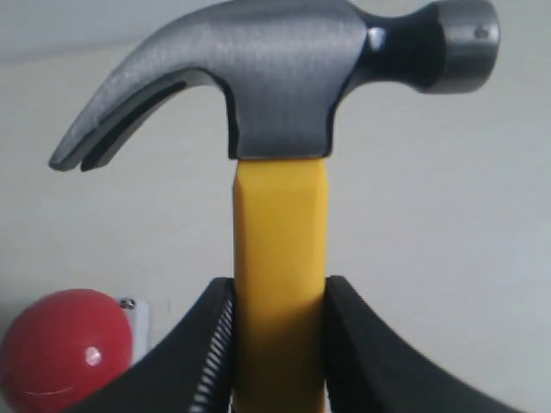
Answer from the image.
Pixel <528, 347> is 0cm above the table.
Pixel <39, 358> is 7cm above the table.
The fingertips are 22cm off the table.
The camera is 35cm above the table.
